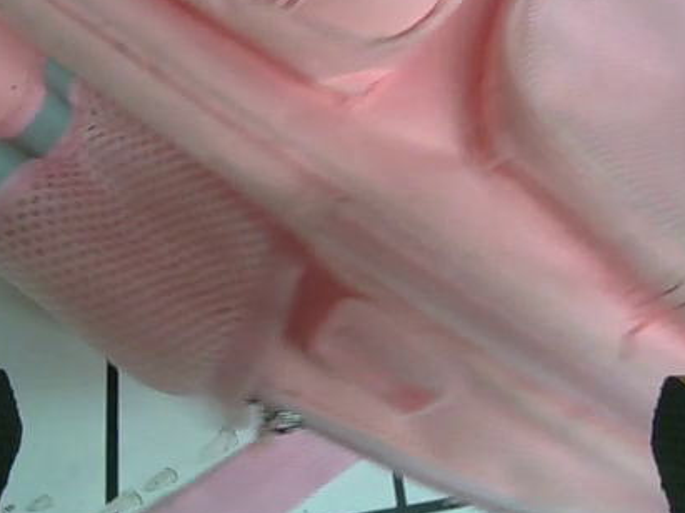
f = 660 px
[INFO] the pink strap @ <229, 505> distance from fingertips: 15 cm
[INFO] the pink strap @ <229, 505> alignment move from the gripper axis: left: 3 cm; down: 12 cm
